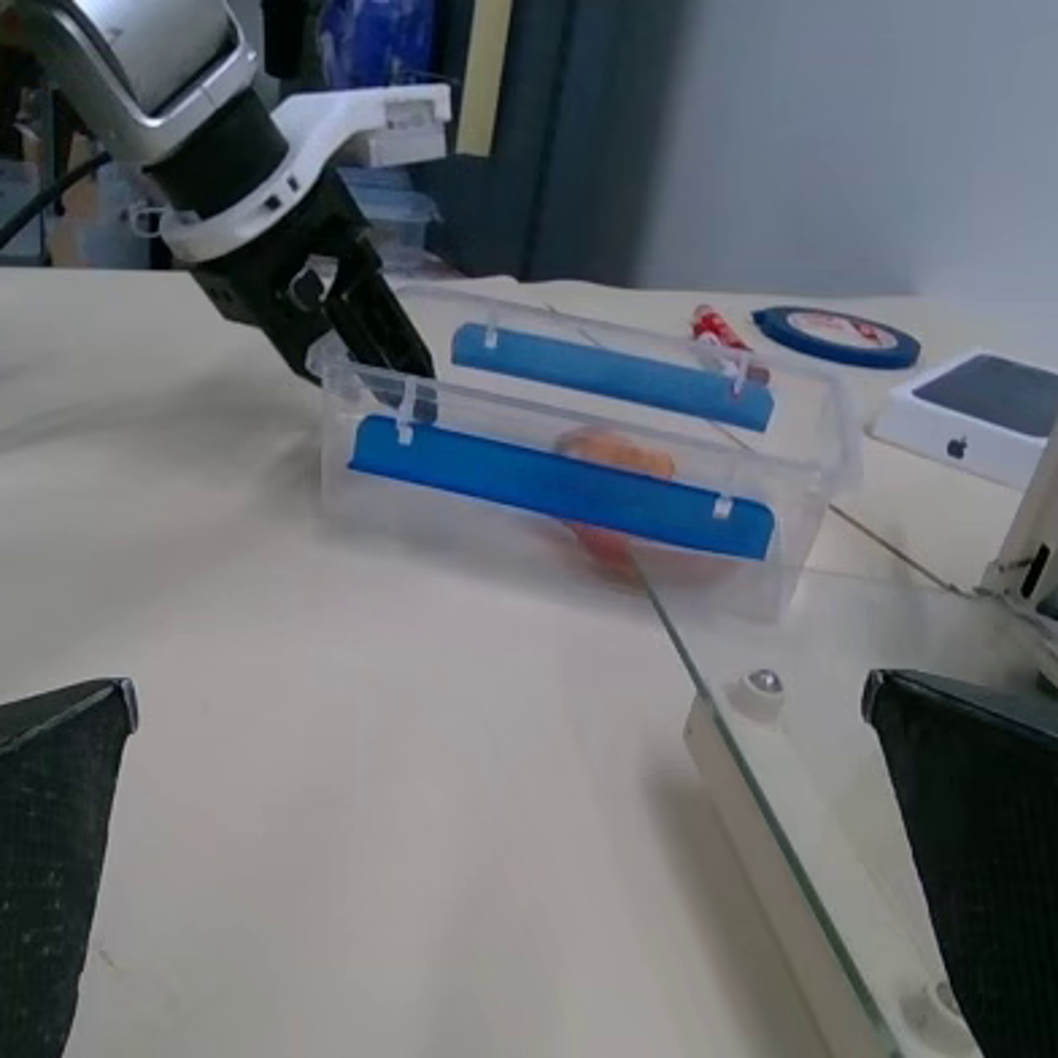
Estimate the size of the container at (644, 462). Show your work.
True size ≈ 17.5 cm
Opposite edges: (325, 404), (829, 496)
Size in the image = √((829 − 325)² + (496 − 404)²) = 512 px
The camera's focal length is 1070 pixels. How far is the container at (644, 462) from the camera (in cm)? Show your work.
Depth = focal length × true size ÷ size in the image = 1070 × 17.5 ÷ 512 = 36.6 cm
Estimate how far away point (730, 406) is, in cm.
47.0
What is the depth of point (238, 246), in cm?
37.3
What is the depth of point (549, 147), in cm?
105.7
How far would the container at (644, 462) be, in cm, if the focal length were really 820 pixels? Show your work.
Depth = focal length × true size ÷ size in the image = 820 × 17.5 ÷ 512 = 28.0 cm
